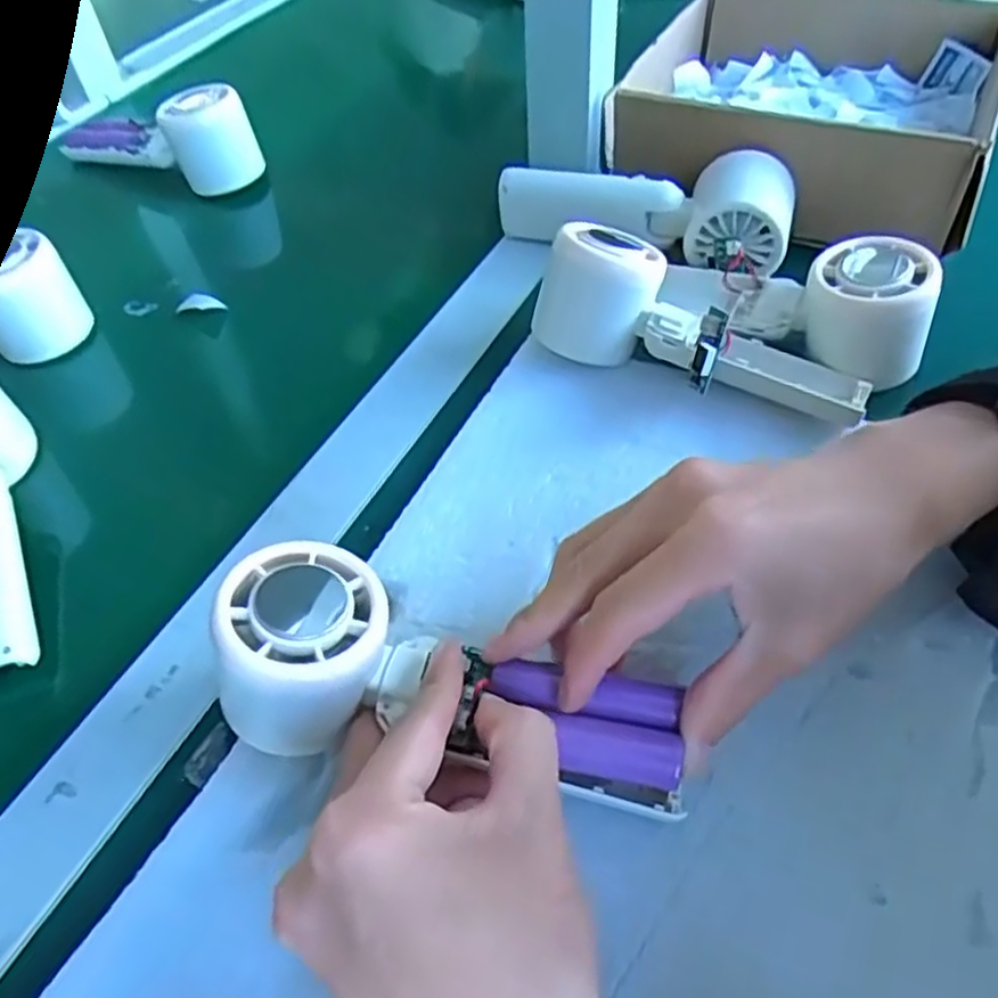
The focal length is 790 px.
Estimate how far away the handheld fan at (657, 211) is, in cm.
45.7
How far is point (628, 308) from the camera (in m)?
0.348
